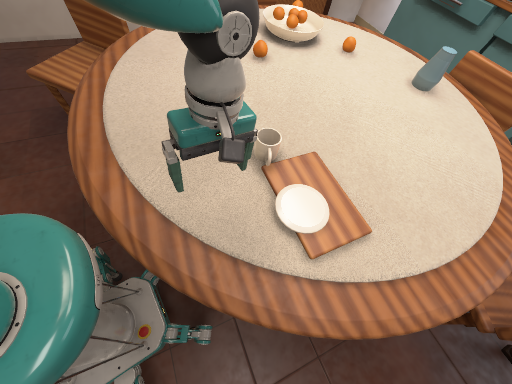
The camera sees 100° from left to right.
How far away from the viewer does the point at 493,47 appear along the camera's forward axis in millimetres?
1689

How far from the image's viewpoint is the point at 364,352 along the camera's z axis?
1.10 meters

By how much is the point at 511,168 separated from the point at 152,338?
1489 millimetres

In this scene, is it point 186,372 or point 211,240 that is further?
point 186,372

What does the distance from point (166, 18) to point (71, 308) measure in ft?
1.55

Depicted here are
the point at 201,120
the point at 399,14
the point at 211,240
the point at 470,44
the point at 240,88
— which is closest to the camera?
the point at 240,88

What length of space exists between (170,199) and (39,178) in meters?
1.43

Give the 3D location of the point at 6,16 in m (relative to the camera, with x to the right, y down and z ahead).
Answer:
(-2.259, -1.589, 1.961)

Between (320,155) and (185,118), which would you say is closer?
(185,118)

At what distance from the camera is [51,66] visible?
4.228 feet

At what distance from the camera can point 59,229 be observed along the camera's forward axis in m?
0.45

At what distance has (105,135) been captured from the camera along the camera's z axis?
676 millimetres

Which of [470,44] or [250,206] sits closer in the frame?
[250,206]

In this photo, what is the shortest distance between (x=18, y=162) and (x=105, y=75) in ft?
3.90

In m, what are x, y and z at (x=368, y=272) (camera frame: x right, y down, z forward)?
(0.276, 0.197, 0.531)

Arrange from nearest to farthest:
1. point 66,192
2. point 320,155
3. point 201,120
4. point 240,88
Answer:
point 240,88 → point 201,120 → point 320,155 → point 66,192

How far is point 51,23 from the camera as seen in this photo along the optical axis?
210.8 centimetres

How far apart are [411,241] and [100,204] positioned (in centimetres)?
83.3

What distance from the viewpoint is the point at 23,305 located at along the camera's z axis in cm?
36.0

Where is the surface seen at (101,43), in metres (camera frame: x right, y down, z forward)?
(-1.010, -0.971, 1.416)

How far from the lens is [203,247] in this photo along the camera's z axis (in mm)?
530

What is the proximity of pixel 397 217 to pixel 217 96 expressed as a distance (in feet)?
2.05

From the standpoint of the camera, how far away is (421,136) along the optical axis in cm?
83.4
